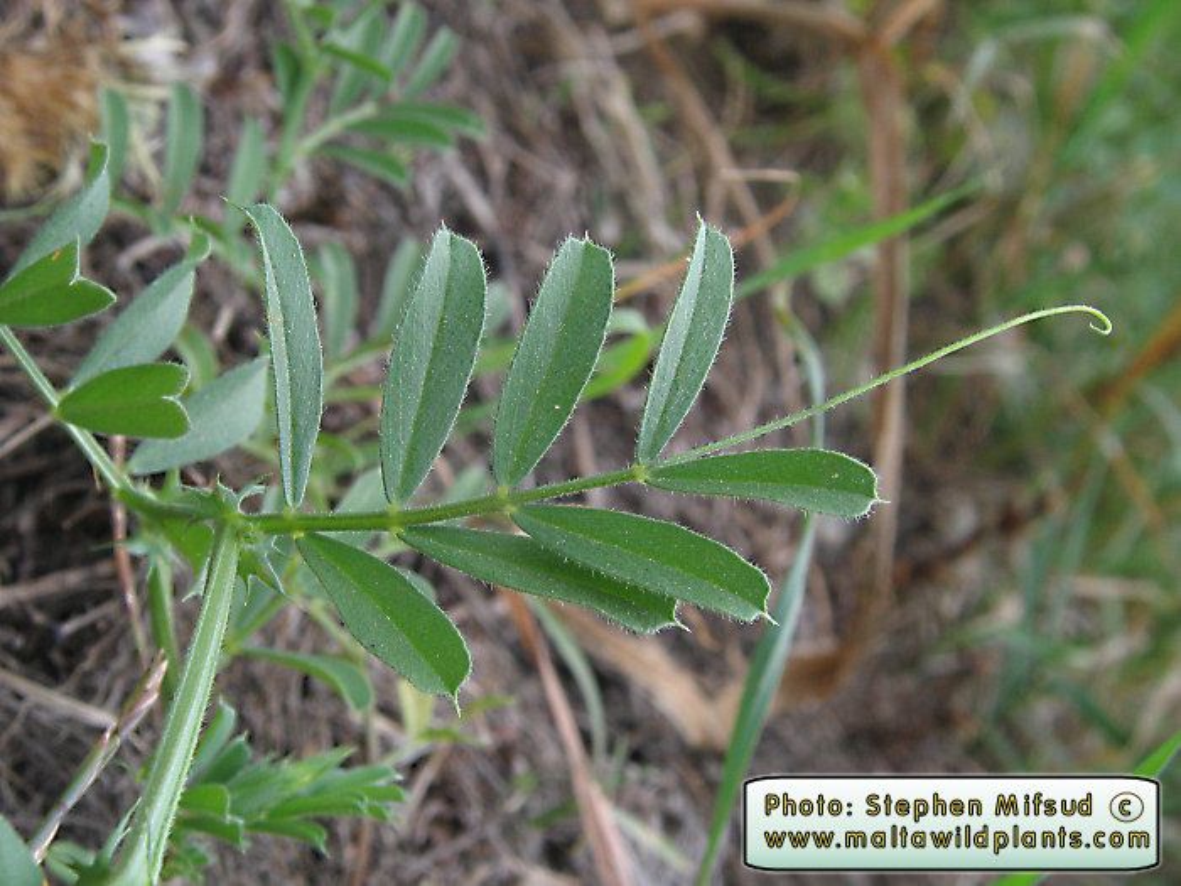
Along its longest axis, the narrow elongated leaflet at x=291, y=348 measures 1.9 cm.
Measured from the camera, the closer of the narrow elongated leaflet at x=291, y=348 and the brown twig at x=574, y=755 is the narrow elongated leaflet.
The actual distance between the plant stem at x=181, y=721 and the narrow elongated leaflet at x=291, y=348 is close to 2.4 cm.
